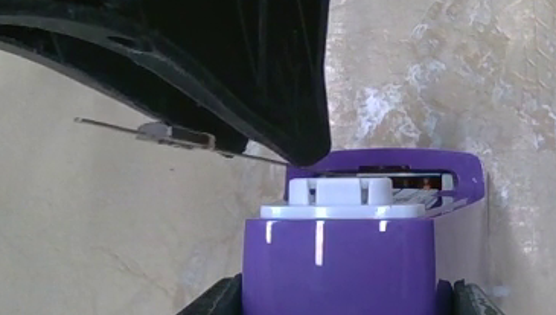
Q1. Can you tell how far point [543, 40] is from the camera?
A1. 31.4 cm

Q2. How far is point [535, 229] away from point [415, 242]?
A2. 20.0 cm

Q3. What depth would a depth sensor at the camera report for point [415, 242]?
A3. 12.2 cm

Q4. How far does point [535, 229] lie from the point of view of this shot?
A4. 29.7 cm

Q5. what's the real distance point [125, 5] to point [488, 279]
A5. 22.5 cm

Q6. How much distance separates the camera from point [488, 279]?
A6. 30.1 cm

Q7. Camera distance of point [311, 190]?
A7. 13.3 cm

